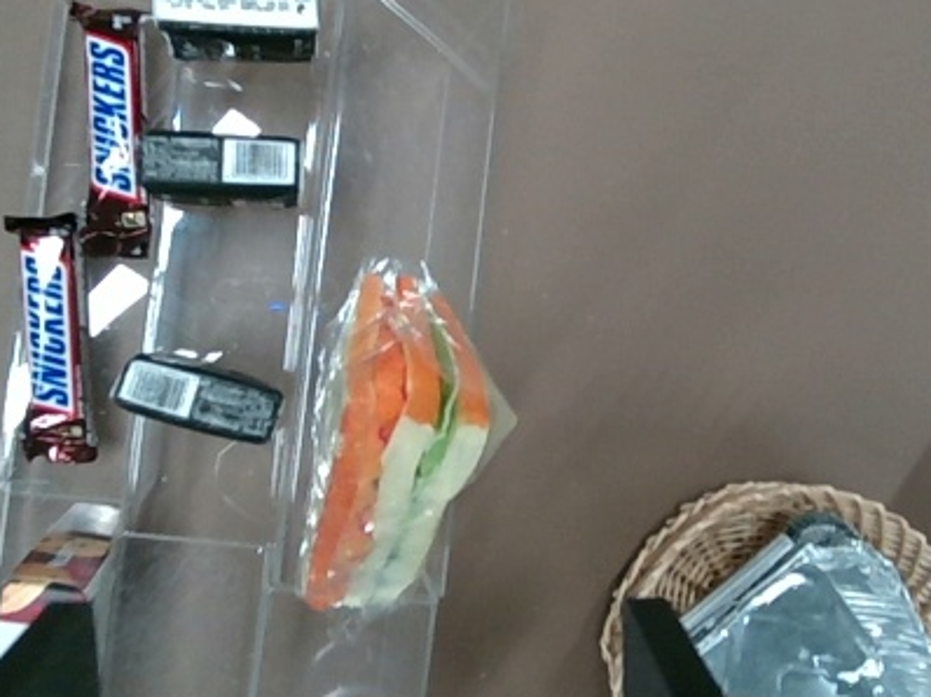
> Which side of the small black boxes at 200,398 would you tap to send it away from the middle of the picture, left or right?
Right.
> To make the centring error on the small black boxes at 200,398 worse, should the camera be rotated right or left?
Right.
